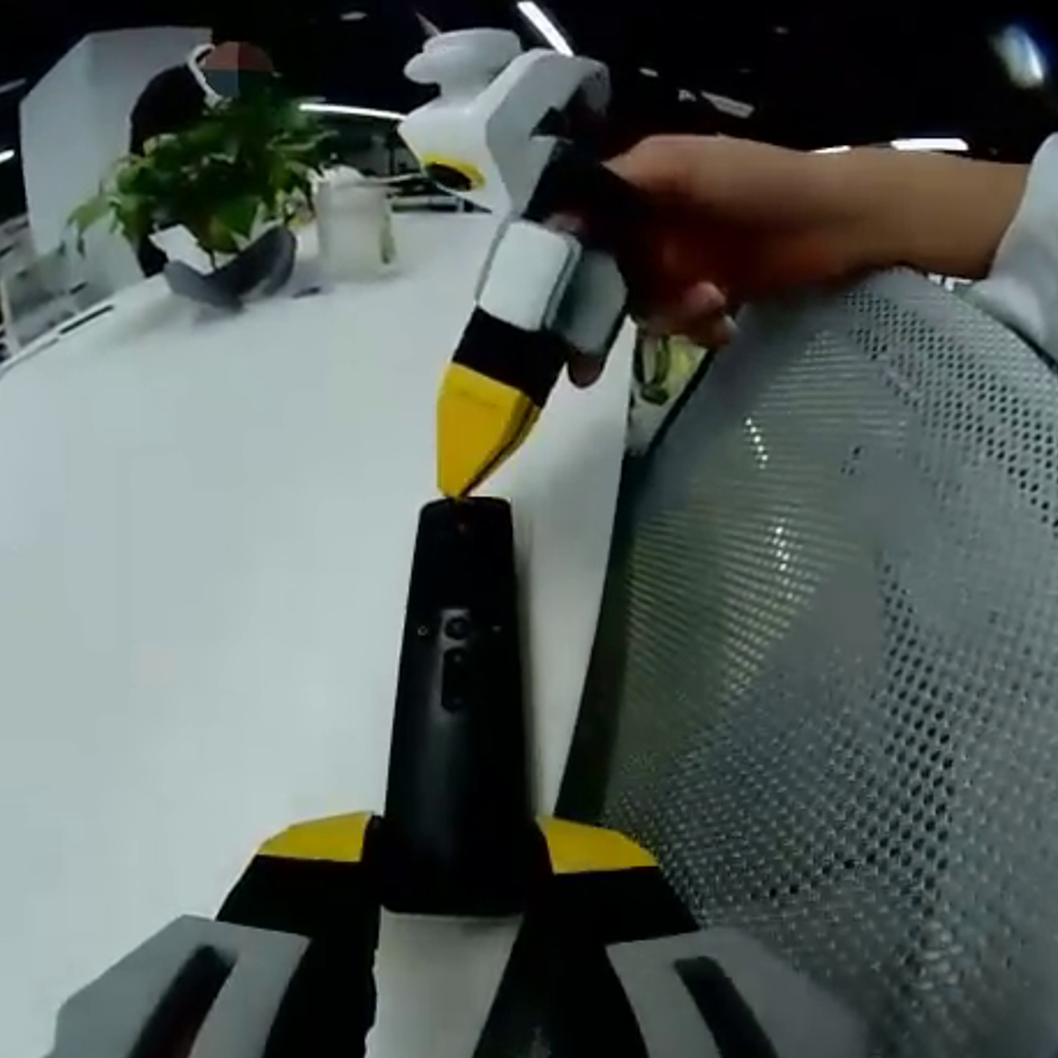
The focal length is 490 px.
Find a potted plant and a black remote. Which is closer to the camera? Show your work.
Potted plant: pixel (211, 188), depth ≈ 40.3 cm
Black remote: pixel (456, 719), depth ≈ 11.8 cm
Comparison: 11.8 < 40.3
Answer: black remote
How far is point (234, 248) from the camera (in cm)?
48.8
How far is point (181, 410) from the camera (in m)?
0.306
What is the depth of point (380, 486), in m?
0.234
